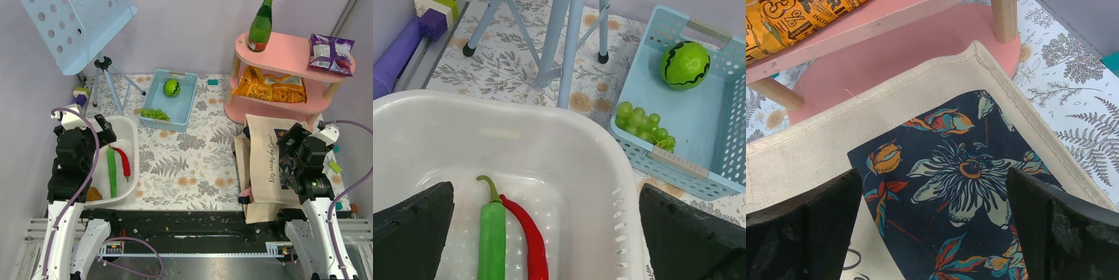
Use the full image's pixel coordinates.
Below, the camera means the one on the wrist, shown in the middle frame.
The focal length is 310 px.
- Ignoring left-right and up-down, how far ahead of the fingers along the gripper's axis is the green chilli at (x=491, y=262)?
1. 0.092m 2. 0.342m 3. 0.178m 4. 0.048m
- 4. 0.048m
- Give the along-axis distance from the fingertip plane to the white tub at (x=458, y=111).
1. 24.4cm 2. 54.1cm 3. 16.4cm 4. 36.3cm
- 3. 16.4cm
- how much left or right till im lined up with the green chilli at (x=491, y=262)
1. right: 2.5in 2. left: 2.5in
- 2. left: 2.5in
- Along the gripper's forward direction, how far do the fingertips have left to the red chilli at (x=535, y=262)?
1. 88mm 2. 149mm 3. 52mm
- 3. 52mm
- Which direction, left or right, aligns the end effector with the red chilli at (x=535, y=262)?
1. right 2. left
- 2. left
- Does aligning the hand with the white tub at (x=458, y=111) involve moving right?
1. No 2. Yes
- 1. No
